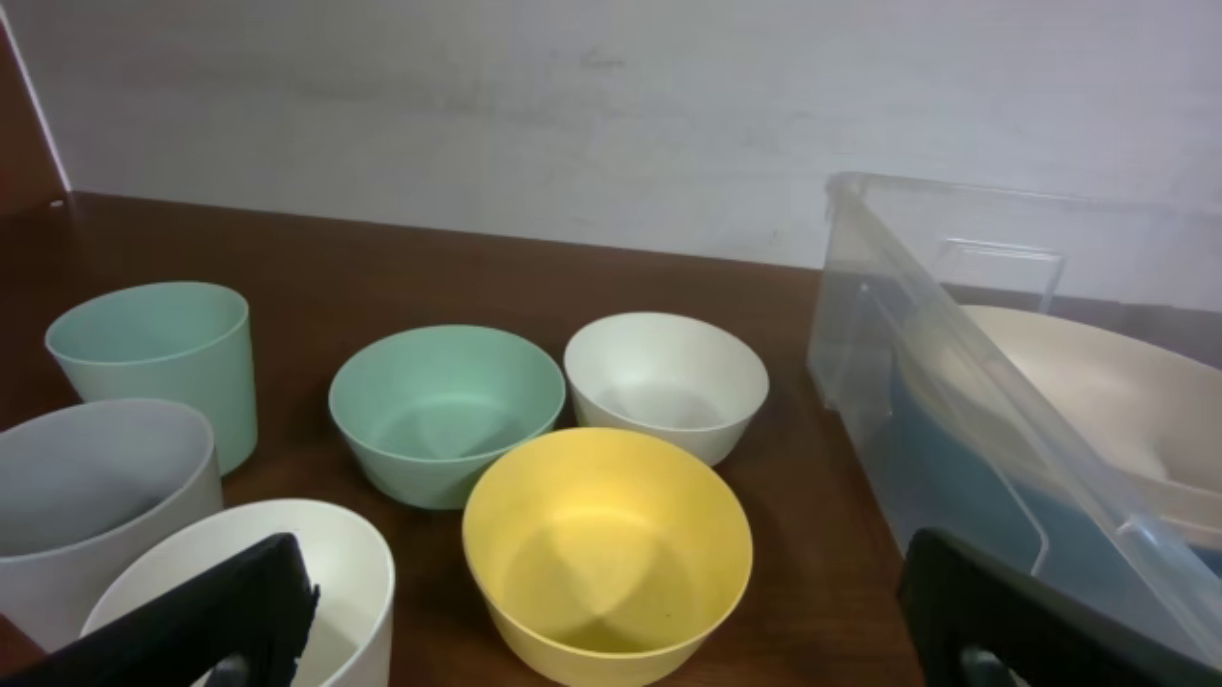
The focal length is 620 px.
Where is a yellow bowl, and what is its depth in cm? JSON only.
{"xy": [604, 521], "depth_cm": 30.7}
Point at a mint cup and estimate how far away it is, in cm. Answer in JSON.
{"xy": [149, 342], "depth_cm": 31.2}
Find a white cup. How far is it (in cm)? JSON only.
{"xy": [107, 464], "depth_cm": 23.9}
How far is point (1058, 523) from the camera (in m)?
0.20
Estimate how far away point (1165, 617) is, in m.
0.16
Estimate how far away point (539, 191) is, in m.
0.59
